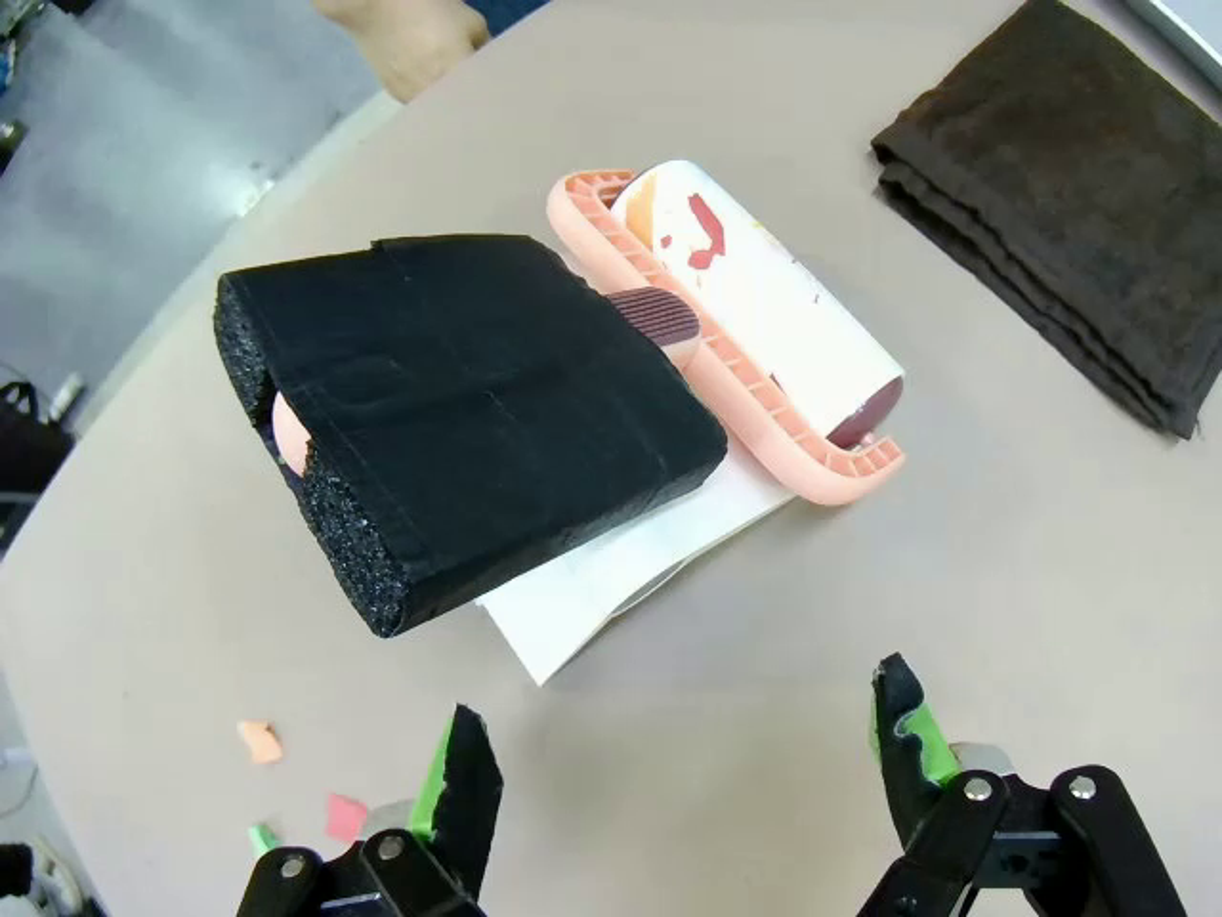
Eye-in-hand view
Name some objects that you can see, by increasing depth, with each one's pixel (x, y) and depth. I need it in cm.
- green paper scrap: [938, 761]; 9.0 cm
- black foam block: [476, 413]; 12.4 cm
- pink lint roller: [776, 356]; 19.2 cm
- white paper: [547, 614]; 21.6 cm
- dark brown folded cloth: [1053, 165]; 22.8 cm
- green paper scrap: [262, 839]; 25.1 cm
- orange paper scrap: [264, 747]; 25.8 cm

